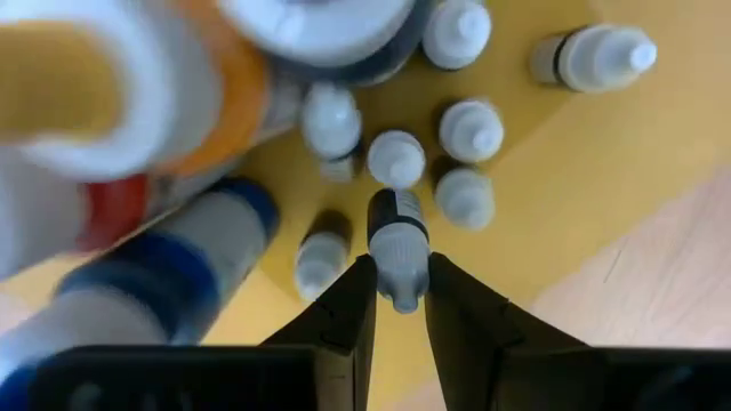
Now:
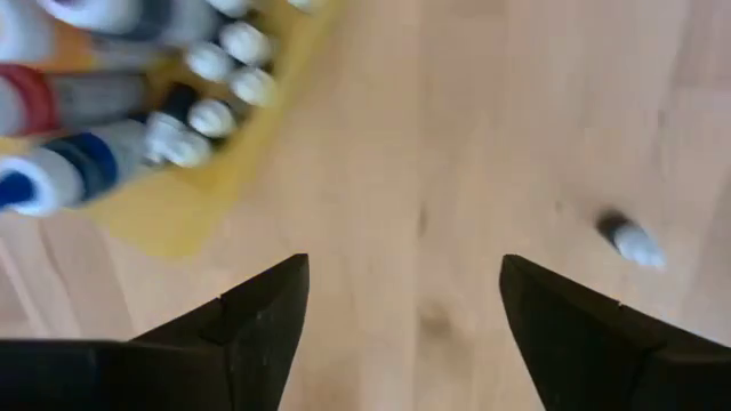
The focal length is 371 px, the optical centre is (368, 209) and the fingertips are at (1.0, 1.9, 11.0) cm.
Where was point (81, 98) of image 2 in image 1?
[176, 185]
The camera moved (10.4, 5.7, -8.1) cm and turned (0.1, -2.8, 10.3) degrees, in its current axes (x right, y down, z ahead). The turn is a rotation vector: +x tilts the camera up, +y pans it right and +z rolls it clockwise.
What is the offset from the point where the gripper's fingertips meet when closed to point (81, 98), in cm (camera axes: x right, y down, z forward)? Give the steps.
In image 1: (176, 185)
Lens distortion: small
Corrected for the turn = (176, 185) rotated by (-0.1, 2.8, -10.3) degrees = (197, 218)
Disparity in y = 218 - 98 = 120 px
Pixels from centre = 218 - 209 = 9 px
Depth = (focal length × move down - pixels from centre × move ahead) / disparity = (371 × 5.7 - 9 × (-8.1)) / 120 = (2114.7 - (-72.9)) / 120 = 2187.6 / 120 = 18.2 cm
Right of the camera ≈ -14.3 cm
Down from the camera ≈ -5.5 cm
Offset = (right, down, depth) - fingertips = (-14.3, -5.5, 18.2) - (1.0, 1.9, 11.0) = (-15.3, -7.4, 7.2) cm
Between the fingers? no
